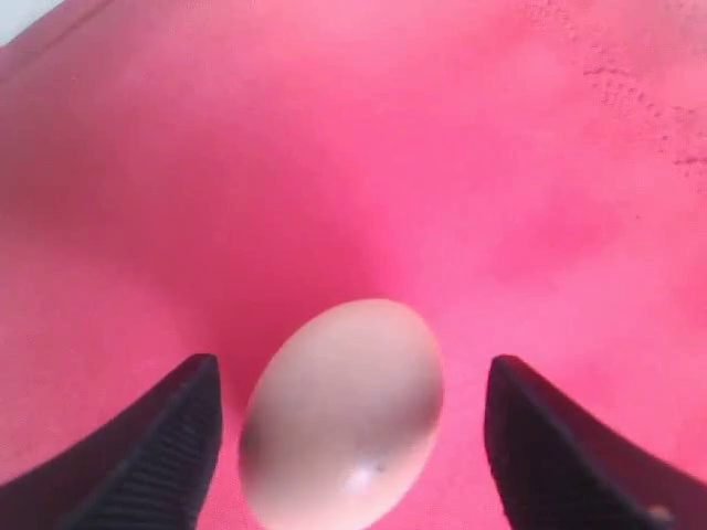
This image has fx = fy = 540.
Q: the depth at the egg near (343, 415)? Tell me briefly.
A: Estimated at 11.0 cm.
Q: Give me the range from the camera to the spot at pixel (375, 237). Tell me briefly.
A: It's 16.0 cm away.
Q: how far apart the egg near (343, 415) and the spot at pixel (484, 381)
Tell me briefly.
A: I get 5.4 cm.
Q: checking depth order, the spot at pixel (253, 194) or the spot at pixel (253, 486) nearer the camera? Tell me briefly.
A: The spot at pixel (253, 486) is closer to the camera.
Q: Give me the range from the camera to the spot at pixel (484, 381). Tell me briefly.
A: Around 14.9 cm.
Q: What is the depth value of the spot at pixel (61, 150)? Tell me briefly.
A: The depth is 16.7 cm.
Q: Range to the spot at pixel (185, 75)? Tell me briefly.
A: Depth: 17.0 cm.
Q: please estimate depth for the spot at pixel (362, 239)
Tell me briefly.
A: 16.0 cm.
